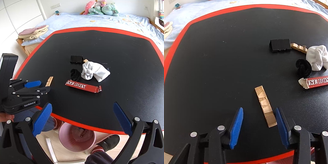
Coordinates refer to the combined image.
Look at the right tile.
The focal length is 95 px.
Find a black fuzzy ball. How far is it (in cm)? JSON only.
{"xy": [304, 68], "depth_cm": 14.0}
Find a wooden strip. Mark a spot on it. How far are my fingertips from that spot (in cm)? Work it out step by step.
Where the fingertips would meet: at (259, 111), depth ~ 13.1 cm
Wooden strip: at (265, 106), depth ~ 12.7 cm
Ahead = object depth - fingertip depth = 12.7 - 13.1 = -0.4 cm
Right of the fingertips ~ 0.8 cm
Down from the fingertips ~ -0.8 cm
Total distance = sqrt(ahead**2 + right**2 + down**2) = sqrt((-0.4)**2 + 0.8**2 + (-0.8)**2) = 1.2 cm
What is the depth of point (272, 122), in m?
0.118
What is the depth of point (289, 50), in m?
0.176
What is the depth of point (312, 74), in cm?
15.3
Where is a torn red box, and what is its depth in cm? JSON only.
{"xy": [319, 81], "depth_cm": 12.9}
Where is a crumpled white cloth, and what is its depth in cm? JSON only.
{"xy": [319, 58], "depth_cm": 13.1}
